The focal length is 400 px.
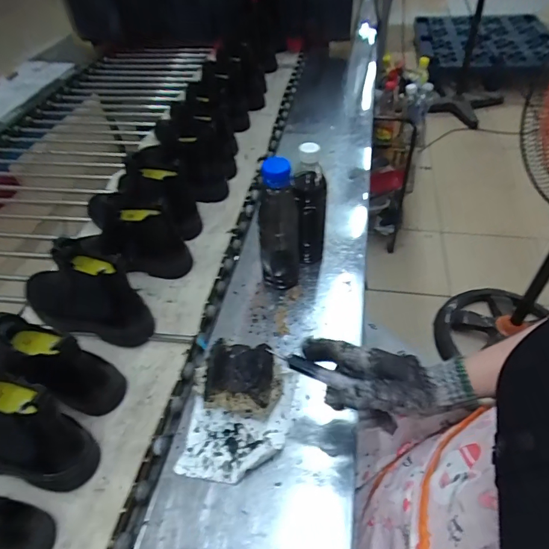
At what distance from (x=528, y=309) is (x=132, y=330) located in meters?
1.250

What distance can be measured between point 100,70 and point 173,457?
1536 mm

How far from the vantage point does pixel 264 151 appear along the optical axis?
106.8 centimetres

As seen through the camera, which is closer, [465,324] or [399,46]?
[465,324]

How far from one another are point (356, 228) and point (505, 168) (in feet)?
2.524

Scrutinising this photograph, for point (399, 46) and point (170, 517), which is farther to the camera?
point (399, 46)

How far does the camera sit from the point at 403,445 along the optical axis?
492 mm

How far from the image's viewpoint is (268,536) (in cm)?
44.0

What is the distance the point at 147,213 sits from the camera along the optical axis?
666mm

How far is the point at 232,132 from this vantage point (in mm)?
1075

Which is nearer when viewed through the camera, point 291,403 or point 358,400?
point 358,400

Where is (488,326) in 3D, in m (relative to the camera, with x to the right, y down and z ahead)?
(0.719, 0.175, 1.343)

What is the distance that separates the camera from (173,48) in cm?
149.7

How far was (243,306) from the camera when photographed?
657 mm

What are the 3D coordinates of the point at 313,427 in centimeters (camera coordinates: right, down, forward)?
(5.1, 19.9, 52.5)

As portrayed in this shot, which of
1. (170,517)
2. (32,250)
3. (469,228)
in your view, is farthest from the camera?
(469,228)

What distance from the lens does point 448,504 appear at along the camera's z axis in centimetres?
33.0

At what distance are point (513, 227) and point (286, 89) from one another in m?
1.160

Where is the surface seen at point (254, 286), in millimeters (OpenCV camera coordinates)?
(-34, 21, 689)

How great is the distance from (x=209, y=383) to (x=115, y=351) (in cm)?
26.9

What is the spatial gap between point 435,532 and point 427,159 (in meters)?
2.077

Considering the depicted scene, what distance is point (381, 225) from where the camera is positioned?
168.4 cm

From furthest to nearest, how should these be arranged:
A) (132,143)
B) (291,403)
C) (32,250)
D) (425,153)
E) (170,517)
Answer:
(425,153)
(132,143)
(32,250)
(291,403)
(170,517)
